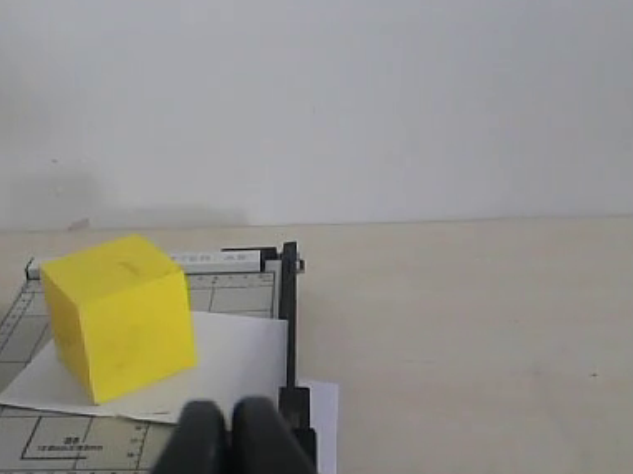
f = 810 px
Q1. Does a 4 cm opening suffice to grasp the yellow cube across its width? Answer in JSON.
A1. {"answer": false}

